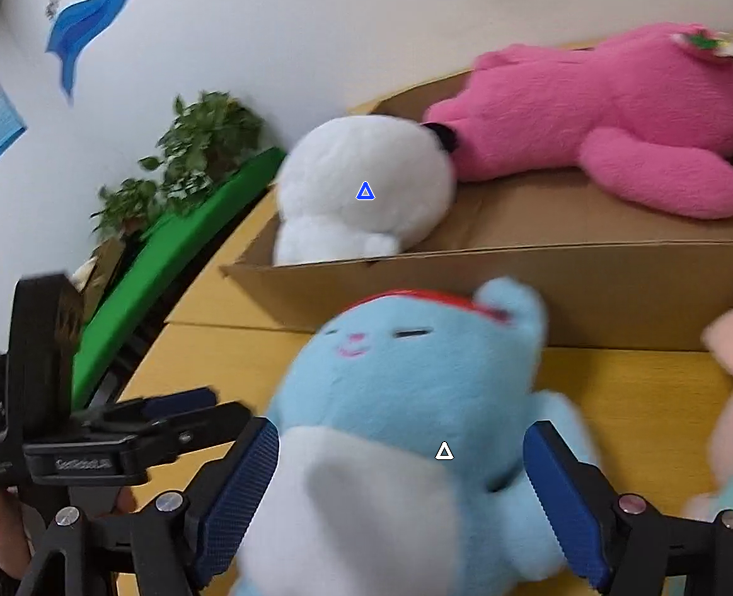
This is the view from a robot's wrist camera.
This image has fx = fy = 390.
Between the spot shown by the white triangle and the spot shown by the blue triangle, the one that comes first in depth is the spot shown by the white triangle.
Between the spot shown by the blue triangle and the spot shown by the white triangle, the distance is 203 mm.
